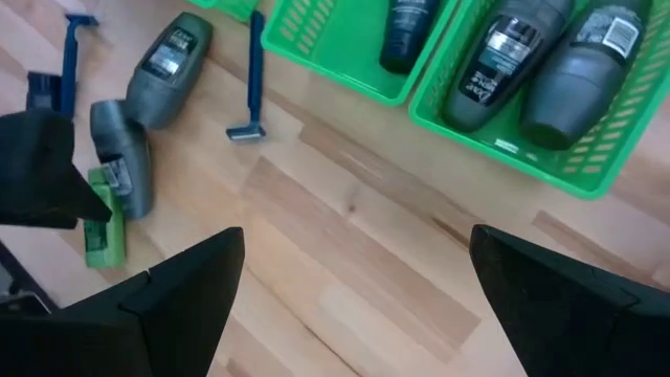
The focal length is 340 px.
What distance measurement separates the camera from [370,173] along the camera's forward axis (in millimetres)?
271

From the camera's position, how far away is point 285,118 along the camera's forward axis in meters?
0.30

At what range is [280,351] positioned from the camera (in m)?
0.29

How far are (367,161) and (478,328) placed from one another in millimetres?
147

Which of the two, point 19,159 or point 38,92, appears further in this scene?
point 38,92

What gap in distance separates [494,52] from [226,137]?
0.23 metres

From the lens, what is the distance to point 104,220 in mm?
303

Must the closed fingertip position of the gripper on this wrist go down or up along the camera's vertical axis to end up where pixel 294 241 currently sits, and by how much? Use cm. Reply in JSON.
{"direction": "down", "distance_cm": 2.7}

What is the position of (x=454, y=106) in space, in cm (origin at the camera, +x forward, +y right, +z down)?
(23.0, 8.1, -5.5)

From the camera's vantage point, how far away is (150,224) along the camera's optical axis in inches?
13.33

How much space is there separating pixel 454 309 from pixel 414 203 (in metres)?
0.08

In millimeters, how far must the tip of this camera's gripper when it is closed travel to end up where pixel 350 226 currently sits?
167

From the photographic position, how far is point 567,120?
19.2cm

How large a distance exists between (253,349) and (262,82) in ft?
0.77

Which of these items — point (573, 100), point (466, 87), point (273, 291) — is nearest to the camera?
point (573, 100)

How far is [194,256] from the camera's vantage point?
0.08m

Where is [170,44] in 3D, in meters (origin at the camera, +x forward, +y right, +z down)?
(0.298, -0.144, -0.126)

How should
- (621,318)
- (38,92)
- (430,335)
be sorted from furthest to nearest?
(38,92) → (430,335) → (621,318)

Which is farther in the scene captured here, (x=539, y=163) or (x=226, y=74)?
(x=226, y=74)

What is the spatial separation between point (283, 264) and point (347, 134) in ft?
0.40

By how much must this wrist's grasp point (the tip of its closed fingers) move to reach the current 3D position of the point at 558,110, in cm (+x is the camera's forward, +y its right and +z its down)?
(8.5, 11.8, -6.3)

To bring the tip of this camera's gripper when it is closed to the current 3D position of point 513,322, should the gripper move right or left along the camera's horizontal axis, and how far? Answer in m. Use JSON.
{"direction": "right", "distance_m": 0.036}

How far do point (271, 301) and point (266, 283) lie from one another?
1.6 cm

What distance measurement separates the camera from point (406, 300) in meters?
0.26

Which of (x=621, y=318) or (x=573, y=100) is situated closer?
(x=621, y=318)

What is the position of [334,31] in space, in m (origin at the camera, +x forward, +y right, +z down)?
(0.281, 0.000, -0.128)

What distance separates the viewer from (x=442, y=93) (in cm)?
23.5
